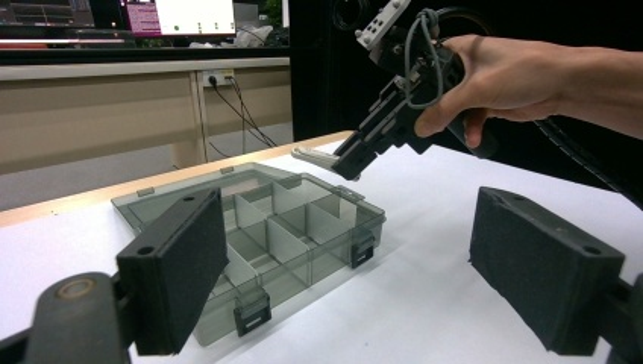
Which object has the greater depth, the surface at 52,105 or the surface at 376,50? the surface at 52,105
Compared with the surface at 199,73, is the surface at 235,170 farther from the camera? no
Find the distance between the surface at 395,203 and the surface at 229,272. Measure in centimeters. 23.6 cm
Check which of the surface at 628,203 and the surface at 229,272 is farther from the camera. the surface at 628,203
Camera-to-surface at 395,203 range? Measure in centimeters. 43.0 cm
